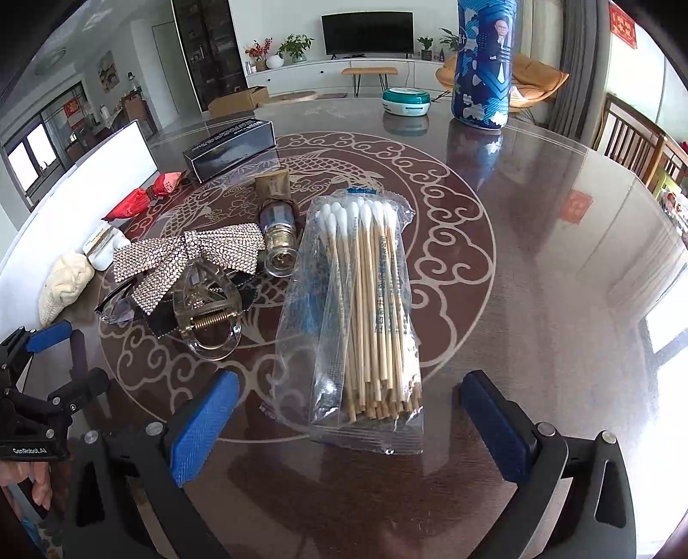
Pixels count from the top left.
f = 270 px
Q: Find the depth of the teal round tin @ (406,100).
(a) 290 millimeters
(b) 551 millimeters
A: a
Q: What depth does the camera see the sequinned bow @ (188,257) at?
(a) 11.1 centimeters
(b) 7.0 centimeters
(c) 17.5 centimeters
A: a
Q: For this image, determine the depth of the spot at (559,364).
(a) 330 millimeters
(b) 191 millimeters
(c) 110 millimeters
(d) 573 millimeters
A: c
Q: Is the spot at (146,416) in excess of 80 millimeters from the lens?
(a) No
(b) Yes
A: b
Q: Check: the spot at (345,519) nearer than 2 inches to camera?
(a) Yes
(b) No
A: b
